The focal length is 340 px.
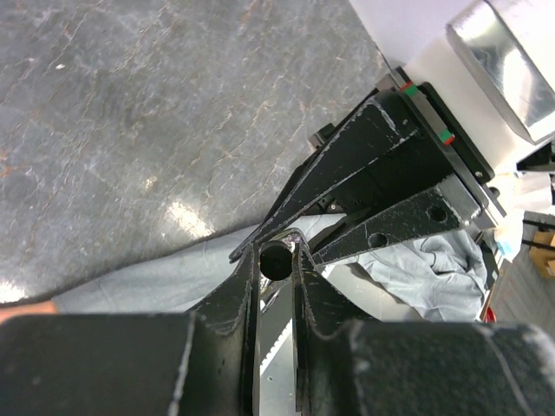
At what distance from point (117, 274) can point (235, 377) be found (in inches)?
15.24

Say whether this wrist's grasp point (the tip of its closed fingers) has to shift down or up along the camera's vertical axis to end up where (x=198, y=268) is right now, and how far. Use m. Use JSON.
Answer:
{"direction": "down", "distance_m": 0.057}

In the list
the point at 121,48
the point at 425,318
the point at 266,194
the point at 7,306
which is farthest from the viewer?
the point at 425,318

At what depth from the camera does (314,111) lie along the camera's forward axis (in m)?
0.600

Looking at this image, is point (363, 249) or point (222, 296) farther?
point (363, 249)

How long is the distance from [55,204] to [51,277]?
0.279 feet

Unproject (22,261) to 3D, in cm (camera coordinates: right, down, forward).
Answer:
(-28.9, 5.8, 37.3)

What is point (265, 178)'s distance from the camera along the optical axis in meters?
0.543

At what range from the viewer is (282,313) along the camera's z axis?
54.8 centimetres

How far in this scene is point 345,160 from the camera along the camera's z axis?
0.511 ft

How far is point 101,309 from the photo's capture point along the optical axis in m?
0.364

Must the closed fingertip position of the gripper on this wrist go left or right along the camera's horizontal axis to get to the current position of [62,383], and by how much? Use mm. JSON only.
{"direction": "left", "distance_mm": 18}

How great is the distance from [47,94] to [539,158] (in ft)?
1.582

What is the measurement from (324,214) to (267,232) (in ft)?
1.208

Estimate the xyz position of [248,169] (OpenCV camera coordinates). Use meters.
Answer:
(-0.053, -0.062, 0.527)

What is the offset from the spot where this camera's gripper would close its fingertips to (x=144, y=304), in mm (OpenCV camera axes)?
(-159, 92, 244)

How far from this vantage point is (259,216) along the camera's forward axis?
1.755ft

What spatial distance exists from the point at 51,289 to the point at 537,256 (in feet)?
11.027

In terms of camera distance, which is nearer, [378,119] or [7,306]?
[378,119]

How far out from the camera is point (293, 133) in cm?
57.4

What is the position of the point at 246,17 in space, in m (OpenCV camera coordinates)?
(-0.056, -0.302, 0.532)

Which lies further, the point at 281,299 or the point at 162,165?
the point at 281,299

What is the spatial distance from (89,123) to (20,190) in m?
0.108

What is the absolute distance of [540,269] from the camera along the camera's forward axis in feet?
9.428

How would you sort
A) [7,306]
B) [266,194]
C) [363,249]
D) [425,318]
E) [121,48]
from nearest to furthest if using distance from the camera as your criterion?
[363,249], [7,306], [121,48], [266,194], [425,318]

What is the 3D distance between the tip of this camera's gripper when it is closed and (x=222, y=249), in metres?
0.312

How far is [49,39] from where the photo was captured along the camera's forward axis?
39.2cm
